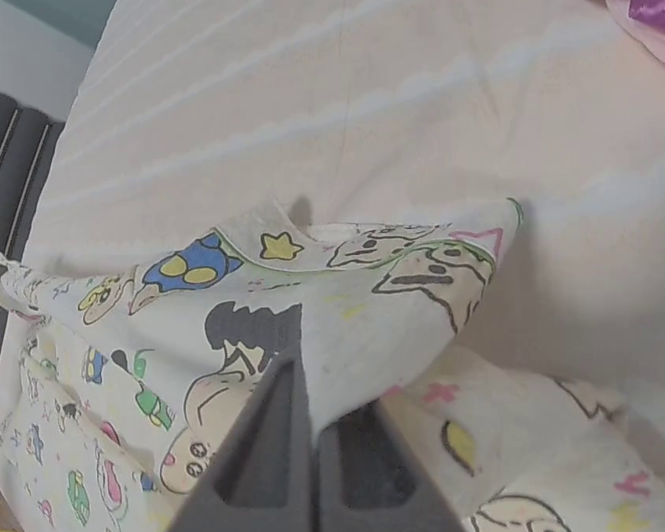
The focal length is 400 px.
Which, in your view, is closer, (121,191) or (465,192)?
(465,192)

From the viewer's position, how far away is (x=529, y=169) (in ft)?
0.52

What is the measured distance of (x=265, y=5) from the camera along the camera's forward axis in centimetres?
30.5

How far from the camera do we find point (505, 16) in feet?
0.56

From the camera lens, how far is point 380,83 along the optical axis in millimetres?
213

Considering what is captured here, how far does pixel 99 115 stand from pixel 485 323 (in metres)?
0.60

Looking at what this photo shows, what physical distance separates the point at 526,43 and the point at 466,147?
5.9 centimetres

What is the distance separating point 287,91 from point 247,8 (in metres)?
0.14

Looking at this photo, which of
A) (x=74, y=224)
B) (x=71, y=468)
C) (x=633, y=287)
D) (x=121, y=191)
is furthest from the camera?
(x=74, y=224)

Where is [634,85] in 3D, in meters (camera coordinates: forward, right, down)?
(0.133, 0.126, -0.064)

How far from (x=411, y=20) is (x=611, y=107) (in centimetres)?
12.6

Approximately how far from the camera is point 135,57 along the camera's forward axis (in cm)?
49.1

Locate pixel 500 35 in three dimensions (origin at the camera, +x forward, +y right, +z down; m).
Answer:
(0.171, 0.087, -0.108)

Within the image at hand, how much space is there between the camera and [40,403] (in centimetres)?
37.5

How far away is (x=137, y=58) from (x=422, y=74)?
47.7 cm

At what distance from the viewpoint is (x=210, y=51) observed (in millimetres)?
349

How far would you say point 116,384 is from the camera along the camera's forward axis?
0.949 ft

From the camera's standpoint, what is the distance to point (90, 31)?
1.78m

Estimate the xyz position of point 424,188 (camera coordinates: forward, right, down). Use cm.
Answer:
(18.7, 4.4, -3.5)

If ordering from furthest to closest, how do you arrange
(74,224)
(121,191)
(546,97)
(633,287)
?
(74,224) → (121,191) → (546,97) → (633,287)

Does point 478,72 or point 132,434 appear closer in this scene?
point 478,72

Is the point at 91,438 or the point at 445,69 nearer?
the point at 445,69

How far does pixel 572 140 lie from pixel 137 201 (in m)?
0.36
